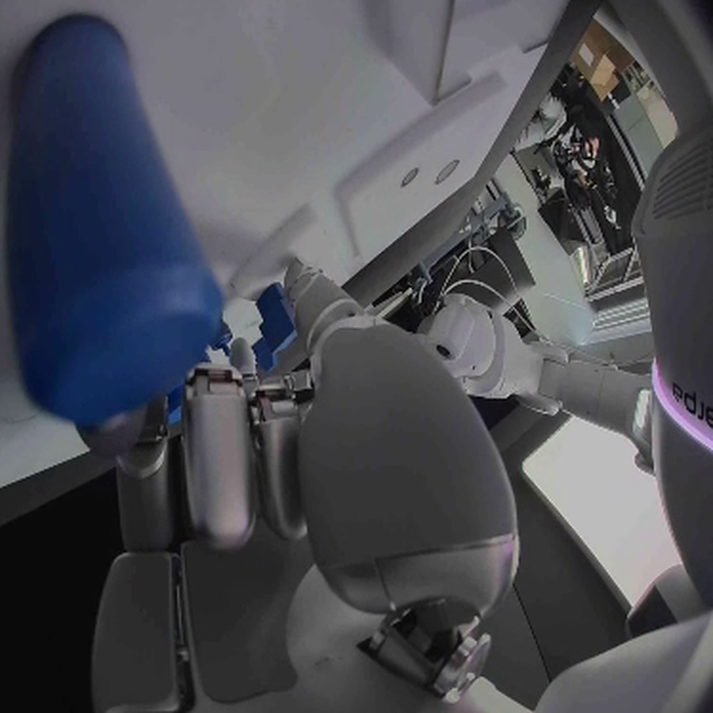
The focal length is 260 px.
Operator: what depth is the point at x=366, y=178 at
(in millimetres)
Robot: 114 mm
Operator: what depth is the point at x=338, y=187 at
(in millimetres)
Robot: 114 mm
Operator: what depth is the point at x=283, y=256 at
(in millimetres)
Robot: 116 mm
Operator: what depth is the point at x=323, y=218 at
(in millimetres)
Robot: 127 mm
Operator: what depth is the point at x=511, y=443 at
(in millimetres)
Robot: 2525 mm
Operator: what depth is the point at x=506, y=416 at
(in millimetres)
Robot: 2834 mm
Operator: does the point at x=431, y=183 exceed 300 mm in distance from the camera
Robot: No
Operator: Measure the point at x=283, y=256 to the point at x=511, y=443, straight line. (in millimetres)
Robot: 3081 mm
